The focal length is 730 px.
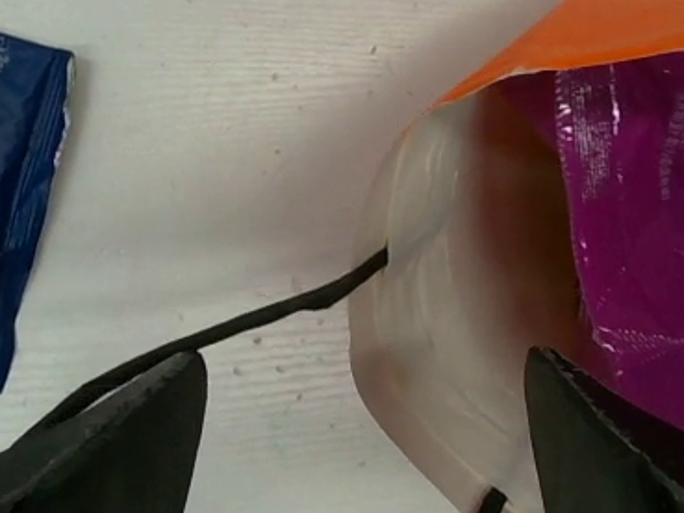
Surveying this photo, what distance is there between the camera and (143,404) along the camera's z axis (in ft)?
0.375

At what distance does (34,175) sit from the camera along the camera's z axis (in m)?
0.278

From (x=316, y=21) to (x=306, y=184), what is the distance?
6.9 cm

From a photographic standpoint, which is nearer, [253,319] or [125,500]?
[125,500]

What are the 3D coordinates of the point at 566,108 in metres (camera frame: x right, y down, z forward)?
(0.052, -0.034, 0.163)

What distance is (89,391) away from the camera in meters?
0.302

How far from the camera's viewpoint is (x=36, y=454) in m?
0.096

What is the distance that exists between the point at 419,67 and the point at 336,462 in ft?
0.591

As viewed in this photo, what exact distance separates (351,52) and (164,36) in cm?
7.6

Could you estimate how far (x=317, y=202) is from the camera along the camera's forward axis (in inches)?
12.31

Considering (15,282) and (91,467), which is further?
(15,282)

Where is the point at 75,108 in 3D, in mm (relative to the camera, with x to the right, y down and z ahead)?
(-103, -58, 288)

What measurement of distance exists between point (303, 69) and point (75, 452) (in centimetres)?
23.4

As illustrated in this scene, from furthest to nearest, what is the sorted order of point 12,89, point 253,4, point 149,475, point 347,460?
point 347,460 > point 253,4 > point 12,89 > point 149,475

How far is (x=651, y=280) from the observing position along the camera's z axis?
179mm

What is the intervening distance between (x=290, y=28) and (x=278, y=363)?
142 mm

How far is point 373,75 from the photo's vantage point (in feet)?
1.020

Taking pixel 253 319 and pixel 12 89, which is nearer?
pixel 12 89

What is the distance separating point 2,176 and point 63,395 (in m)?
0.090

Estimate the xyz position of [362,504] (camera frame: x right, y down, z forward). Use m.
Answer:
(0.010, 0.114, 0.334)

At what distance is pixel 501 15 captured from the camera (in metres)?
0.320

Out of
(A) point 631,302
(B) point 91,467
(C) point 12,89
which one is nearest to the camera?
(B) point 91,467

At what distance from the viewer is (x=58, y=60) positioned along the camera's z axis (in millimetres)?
278
